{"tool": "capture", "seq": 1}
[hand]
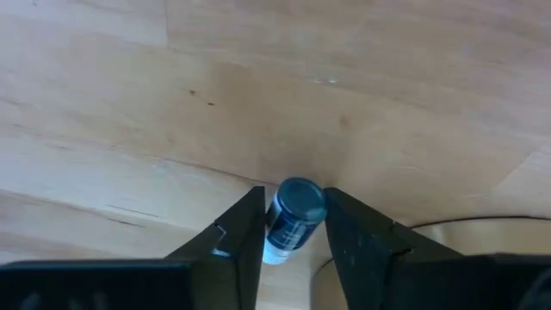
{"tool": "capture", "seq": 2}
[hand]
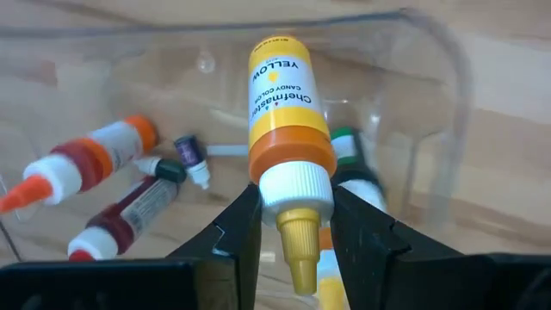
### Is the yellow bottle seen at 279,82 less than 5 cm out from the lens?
no

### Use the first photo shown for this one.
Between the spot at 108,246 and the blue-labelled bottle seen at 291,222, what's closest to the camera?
blue-labelled bottle seen at 291,222

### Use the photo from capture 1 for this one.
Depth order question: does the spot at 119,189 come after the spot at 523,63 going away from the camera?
yes

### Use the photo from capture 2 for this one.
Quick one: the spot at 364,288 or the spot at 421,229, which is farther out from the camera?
spot at 421,229

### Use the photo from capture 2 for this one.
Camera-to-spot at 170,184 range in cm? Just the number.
26.0

